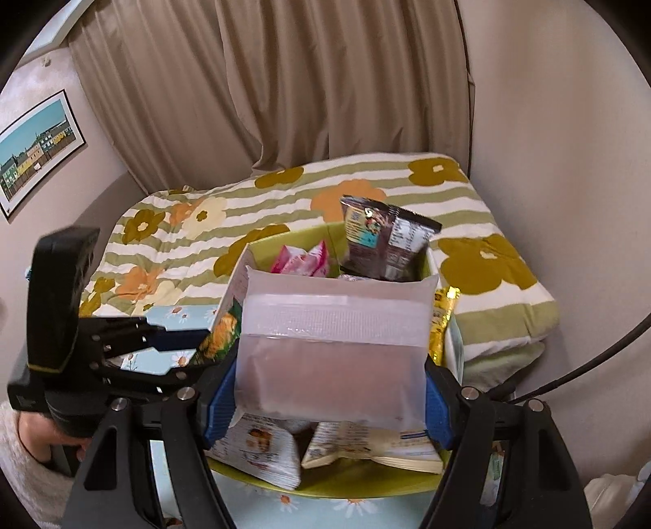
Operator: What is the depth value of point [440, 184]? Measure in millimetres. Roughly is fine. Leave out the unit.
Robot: 819
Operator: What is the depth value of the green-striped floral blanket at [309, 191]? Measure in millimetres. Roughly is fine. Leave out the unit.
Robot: 969
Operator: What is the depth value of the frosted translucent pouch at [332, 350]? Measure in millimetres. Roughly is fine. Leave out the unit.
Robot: 97
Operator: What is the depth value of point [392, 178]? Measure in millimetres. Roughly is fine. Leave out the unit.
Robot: 910
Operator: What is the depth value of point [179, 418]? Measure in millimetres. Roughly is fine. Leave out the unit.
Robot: 60
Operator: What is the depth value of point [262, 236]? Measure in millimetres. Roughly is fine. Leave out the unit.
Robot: 837
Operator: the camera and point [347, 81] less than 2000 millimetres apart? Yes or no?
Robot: yes
